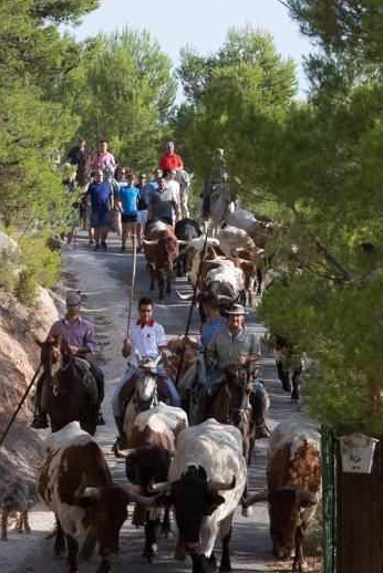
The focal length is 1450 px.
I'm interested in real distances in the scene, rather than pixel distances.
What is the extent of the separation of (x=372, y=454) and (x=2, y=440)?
1129 cm

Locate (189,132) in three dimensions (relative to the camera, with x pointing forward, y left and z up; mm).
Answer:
(14328, 16, 1524)

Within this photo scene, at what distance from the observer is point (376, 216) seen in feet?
44.7

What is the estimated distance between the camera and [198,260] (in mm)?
32901

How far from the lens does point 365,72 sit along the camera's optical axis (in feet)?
47.1

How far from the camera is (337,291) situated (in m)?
13.2

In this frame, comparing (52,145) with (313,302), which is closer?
(313,302)

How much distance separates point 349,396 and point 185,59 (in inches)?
2296

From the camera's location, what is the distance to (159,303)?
3480 centimetres

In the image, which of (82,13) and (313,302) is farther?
(82,13)

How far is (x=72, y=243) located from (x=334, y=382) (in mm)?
30782

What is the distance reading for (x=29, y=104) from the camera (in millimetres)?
28729

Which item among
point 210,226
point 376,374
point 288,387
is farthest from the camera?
point 210,226

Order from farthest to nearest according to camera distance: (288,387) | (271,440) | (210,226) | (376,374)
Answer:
(210,226), (288,387), (271,440), (376,374)

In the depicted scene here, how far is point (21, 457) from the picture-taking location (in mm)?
24833

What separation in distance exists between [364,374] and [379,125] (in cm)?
224

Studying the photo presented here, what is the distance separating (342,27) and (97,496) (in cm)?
559

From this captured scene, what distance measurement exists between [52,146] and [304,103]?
1508 cm

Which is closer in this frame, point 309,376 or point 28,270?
point 309,376

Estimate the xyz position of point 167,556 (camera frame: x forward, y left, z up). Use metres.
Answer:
(17.16, 0.28, -3.18)

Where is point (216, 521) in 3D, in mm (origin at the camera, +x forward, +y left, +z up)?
(15649, -267, -2519)

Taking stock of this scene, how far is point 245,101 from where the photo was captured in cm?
1433

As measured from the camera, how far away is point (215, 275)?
2925cm
